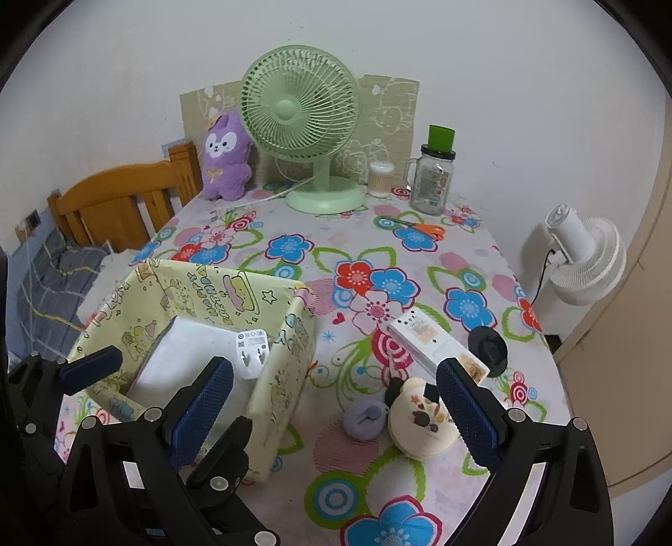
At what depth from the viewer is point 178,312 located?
283mm

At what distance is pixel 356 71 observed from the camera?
43.0cm

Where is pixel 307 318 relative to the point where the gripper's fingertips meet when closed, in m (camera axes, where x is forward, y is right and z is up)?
(0.089, -0.024, 0.010)

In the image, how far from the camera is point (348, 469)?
18.7 cm

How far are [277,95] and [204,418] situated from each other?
42.0 cm

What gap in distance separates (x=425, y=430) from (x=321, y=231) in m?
0.36

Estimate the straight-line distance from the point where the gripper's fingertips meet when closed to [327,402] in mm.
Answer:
131

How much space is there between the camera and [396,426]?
0.20 m

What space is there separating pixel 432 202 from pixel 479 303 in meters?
0.25

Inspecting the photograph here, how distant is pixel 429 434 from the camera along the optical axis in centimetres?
19.7

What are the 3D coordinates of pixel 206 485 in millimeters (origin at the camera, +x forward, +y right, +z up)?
(65, -47, -72)

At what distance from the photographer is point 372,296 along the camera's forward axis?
341mm

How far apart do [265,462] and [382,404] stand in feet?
0.40

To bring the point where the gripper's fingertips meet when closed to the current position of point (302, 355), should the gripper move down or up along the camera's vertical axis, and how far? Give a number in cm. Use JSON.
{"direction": "down", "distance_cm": 2.3}

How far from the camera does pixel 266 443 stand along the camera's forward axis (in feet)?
0.49

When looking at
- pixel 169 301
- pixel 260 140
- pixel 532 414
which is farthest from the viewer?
pixel 260 140

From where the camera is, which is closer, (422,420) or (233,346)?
(422,420)

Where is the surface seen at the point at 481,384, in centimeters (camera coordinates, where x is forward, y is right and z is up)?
(24.1, 16.5, -10.8)

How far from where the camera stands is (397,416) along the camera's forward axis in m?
0.21

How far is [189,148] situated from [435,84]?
0.64 metres

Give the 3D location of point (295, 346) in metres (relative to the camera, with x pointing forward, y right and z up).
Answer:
(0.193, -0.030, -0.045)

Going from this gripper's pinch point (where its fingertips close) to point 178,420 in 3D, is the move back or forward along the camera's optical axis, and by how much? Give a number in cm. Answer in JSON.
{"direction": "back", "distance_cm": 6.5}

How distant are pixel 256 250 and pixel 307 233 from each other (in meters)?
0.10

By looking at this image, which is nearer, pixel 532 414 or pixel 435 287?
pixel 532 414

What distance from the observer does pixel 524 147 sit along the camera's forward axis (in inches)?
18.74

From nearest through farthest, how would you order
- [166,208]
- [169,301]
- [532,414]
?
[532,414] → [169,301] → [166,208]
